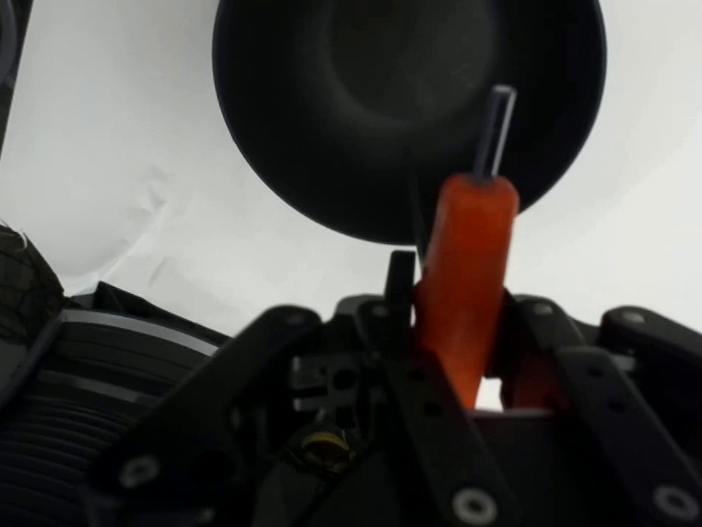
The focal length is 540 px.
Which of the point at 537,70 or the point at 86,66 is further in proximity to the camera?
the point at 86,66

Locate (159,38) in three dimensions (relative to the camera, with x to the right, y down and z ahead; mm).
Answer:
(-131, -153, 366)

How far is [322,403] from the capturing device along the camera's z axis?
12.2 cm

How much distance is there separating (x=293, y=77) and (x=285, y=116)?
0.025 meters

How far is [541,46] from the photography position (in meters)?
0.295

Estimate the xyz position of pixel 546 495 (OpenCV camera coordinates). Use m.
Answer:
(0.028, 0.033, 0.078)

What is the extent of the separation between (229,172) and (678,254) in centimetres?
33.7

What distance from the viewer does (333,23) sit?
331mm

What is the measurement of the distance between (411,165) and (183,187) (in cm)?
18.9

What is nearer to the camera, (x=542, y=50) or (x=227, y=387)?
(x=227, y=387)

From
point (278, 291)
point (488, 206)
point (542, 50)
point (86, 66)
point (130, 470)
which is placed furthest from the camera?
point (278, 291)

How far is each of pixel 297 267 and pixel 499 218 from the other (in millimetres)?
341

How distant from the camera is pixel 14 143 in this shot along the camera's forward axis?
43.6 centimetres

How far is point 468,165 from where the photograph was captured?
34.4cm

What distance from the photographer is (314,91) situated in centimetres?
35.6

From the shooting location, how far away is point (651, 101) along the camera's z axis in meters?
0.329

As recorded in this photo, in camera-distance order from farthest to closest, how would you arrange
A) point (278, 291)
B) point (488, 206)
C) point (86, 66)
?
point (278, 291), point (86, 66), point (488, 206)

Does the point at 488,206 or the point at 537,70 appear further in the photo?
the point at 537,70

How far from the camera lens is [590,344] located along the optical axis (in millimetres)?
123

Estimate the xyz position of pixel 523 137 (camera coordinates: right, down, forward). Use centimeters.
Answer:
(9.9, -7.2, 31.0)

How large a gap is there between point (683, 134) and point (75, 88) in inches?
16.50

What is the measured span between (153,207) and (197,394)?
0.385 m

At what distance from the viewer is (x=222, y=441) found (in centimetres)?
8.6
